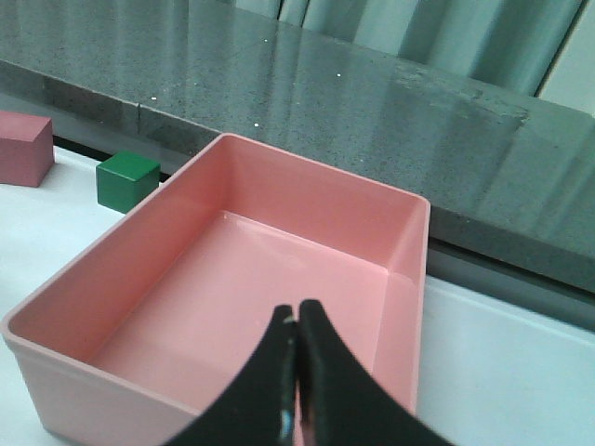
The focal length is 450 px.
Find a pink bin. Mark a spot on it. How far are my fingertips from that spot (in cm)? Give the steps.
Where the fingertips would meet: at (303, 336), depth ≈ 11.7 cm
Pink bin: at (135, 336), depth ≈ 37.4 cm
Forward = object depth − fingertip depth = 37.4 − 11.7 = 25.7 cm
Right of the fingertips ≈ -13.6 cm
Down from the fingertips ≈ 6.9 cm
Total distance = √(forward² + right² + down²) = √(25.7² + (-13.6)² + 6.9²) = 29.9 cm
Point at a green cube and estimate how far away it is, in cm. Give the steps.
Position in the image: (126, 177)
Edges: (116, 209), (134, 153)
Span in the image = √((134 − 116)² + (209 − 153)²) = 59 px
Real span ≈ 6.7 cm
Distance from the camera = focal length × real span ÷ span in the image = 450 × 6.7 ÷ 59 = 51.1 cm
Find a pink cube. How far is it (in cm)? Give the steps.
Position in the image: (25, 134)
Edges: (26, 115), (26, 185)
Span in the image = 185 − 115 = 70 px
Real span ≈ 8.0 cm
Distance from the camera = focal length × real span ÷ span in the image = 450 × 8.0 ÷ 70 = 51.4 cm
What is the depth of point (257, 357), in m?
0.087
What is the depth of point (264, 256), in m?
0.491
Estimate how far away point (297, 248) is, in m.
0.515
